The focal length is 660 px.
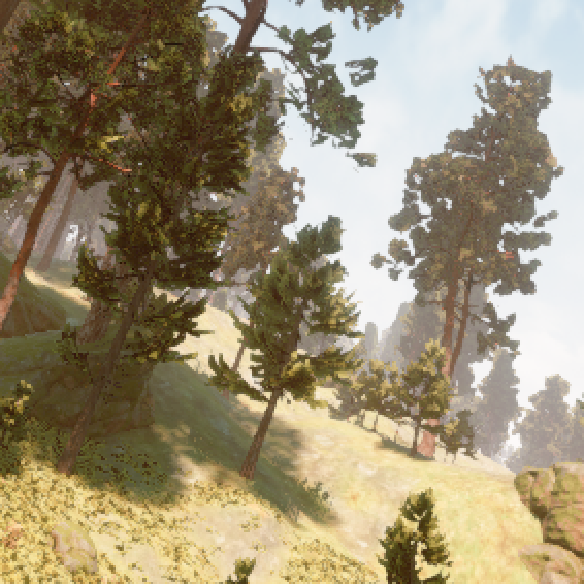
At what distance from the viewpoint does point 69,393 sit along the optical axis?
3700 centimetres

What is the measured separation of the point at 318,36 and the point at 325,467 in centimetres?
3003

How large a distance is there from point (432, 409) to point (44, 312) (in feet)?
96.4

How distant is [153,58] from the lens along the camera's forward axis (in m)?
32.4

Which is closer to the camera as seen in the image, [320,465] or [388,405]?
[320,465]

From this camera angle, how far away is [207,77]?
3203 cm

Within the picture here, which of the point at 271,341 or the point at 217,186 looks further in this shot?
the point at 271,341

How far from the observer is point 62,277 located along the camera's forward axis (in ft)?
230

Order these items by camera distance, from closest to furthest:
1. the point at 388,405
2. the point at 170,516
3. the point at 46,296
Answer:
the point at 170,516 < the point at 46,296 < the point at 388,405

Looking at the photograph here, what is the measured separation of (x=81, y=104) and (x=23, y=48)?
4371 millimetres

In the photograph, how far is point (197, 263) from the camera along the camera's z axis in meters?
34.8

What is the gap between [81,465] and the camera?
111ft

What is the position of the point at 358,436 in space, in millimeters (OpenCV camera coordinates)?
(4621, 10874, 57368)

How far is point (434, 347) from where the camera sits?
5584cm

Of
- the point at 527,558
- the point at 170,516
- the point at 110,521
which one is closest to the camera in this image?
the point at 110,521

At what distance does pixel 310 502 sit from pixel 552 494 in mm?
14084

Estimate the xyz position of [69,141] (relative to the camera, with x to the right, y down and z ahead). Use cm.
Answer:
(-1113, -747, 3089)

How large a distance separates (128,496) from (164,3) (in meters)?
25.0

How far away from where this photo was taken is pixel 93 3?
33.2m

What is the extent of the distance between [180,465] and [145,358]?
9472 mm

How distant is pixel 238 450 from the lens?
45795 mm

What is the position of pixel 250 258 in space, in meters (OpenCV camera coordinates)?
(-4.32, -3.48, 64.67)
